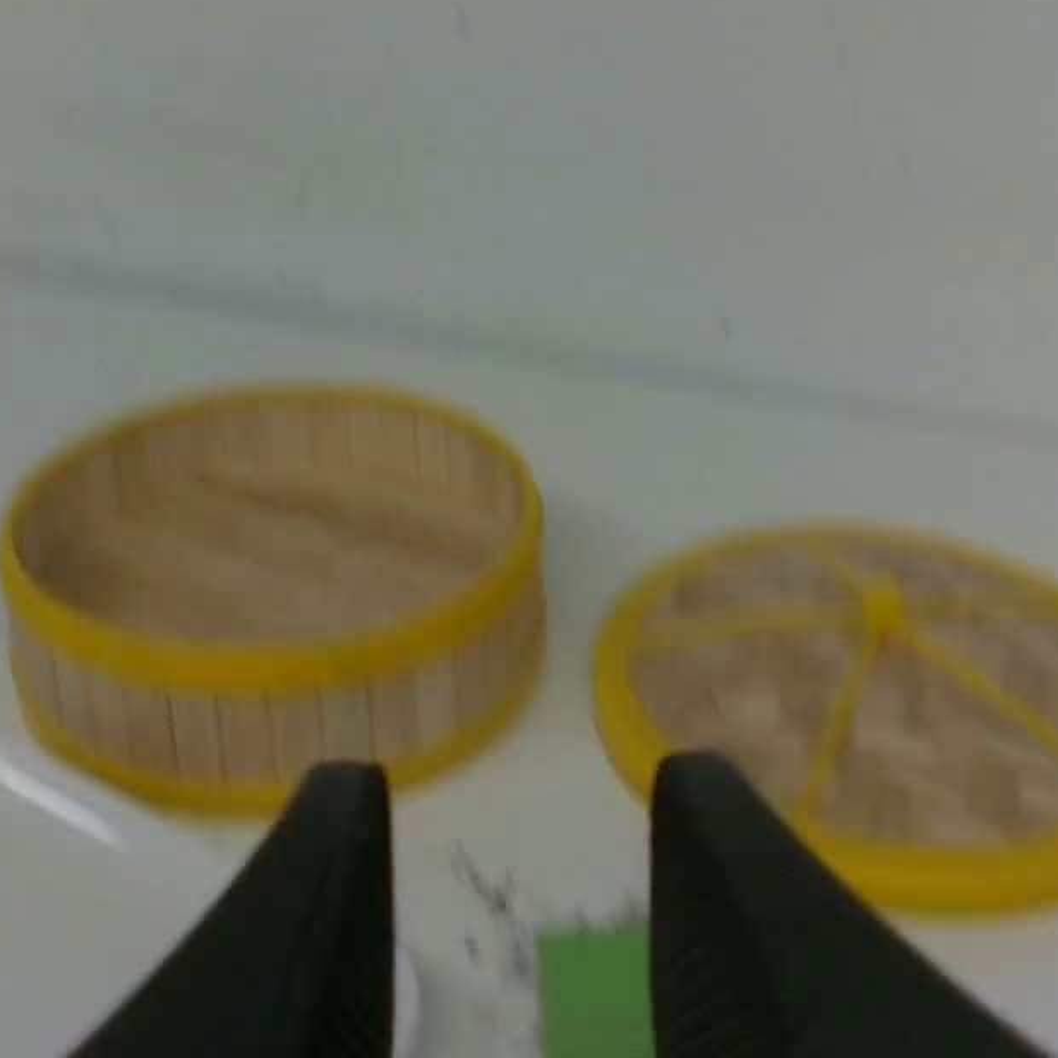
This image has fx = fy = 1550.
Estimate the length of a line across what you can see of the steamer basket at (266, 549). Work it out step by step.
Physical size ~ 20.1 cm
Opposite edges: (13, 631), (539, 564)
Size in pixels = sqrt((539 - 13)**2 + (631 - 564)**2) = 530 px
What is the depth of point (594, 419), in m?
0.85
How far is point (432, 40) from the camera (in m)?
0.84
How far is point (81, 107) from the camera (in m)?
0.95
